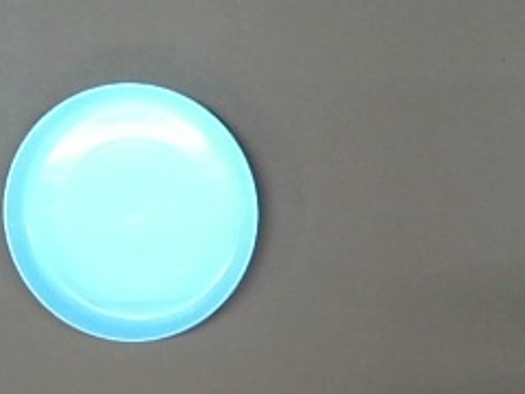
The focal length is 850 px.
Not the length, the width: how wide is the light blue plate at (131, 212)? Roughly 18.5 centimetres
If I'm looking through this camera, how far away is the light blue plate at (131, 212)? Roughly 61.9 centimetres
